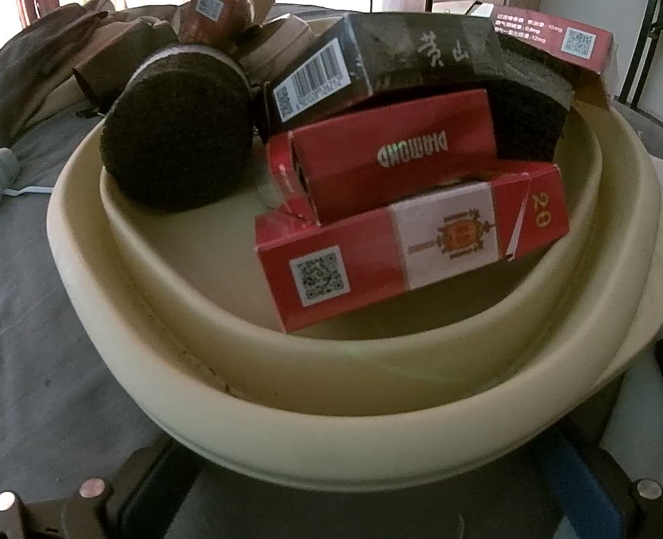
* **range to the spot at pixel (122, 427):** 11.3 centimeters
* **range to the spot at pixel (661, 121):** 117.4 centimeters
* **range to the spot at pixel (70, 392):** 12.1 centimeters
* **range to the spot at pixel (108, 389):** 12.2 centimeters
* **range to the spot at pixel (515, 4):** 117.4 centimeters
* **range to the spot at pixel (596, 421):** 9.8 centimeters
